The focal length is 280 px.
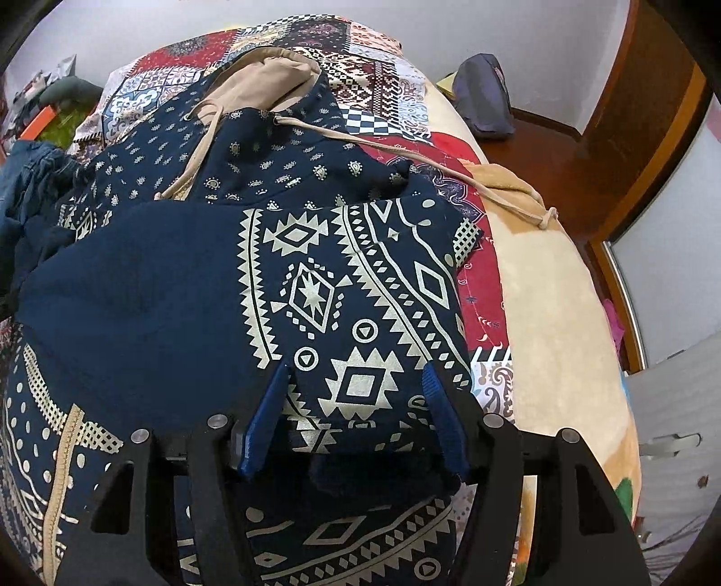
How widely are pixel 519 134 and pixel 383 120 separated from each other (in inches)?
56.51

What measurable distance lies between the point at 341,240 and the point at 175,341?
0.11m

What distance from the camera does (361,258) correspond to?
0.15 meters

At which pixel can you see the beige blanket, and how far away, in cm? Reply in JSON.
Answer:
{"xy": [549, 315], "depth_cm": 15.3}

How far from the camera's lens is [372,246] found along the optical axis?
0.498 feet

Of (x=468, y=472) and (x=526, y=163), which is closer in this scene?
(x=468, y=472)

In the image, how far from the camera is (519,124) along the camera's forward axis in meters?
1.18

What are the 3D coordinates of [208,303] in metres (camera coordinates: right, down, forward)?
(-0.077, 0.002, 0.136)

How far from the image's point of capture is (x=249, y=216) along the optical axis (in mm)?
165

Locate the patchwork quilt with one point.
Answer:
[370, 59]

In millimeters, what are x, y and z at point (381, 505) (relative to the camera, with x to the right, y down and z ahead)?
(13, 88, 95)

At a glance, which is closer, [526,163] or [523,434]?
[523,434]

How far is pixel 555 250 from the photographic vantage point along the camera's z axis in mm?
180

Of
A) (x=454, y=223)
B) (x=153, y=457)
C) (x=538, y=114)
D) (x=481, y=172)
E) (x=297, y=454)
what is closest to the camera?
(x=153, y=457)

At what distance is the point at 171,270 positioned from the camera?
141 millimetres

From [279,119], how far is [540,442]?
0.27 metres

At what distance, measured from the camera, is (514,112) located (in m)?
1.18

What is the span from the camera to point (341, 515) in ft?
0.30

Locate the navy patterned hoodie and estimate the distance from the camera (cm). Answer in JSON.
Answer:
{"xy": [315, 280], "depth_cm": 14.2}

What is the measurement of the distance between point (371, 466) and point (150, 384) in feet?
0.37
